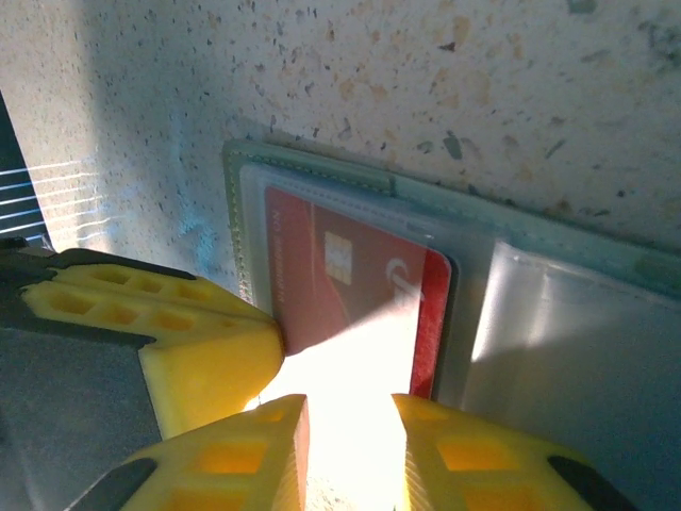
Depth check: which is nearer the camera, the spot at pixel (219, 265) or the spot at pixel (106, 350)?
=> The spot at pixel (106, 350) sits closer.
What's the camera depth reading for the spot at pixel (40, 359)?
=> Estimated at 86 millimeters.
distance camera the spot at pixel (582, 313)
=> Depth: 62 millimeters.
